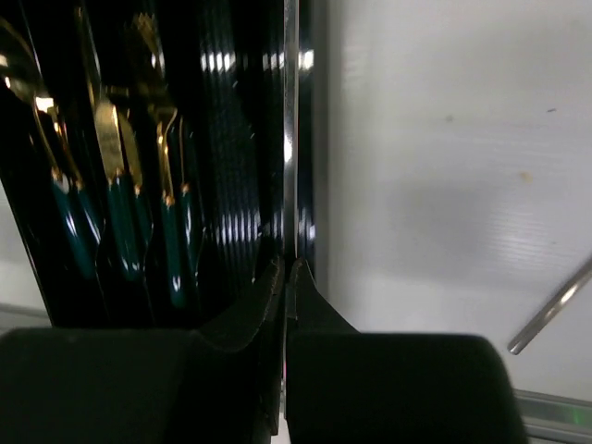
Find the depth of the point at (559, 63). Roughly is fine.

approx. 0.19 meters

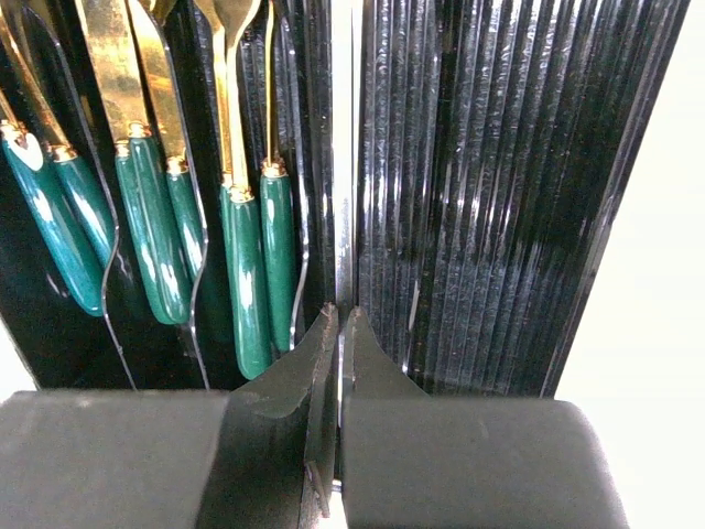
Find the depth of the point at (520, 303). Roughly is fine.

approx. 0.16 meters

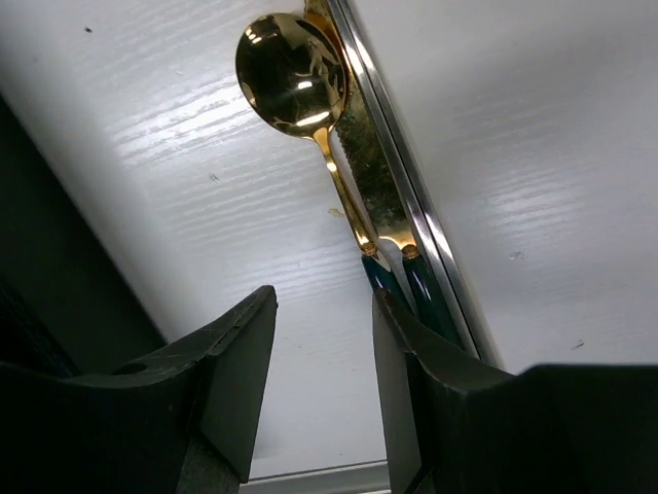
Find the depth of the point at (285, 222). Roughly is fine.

approx. 0.19 meters

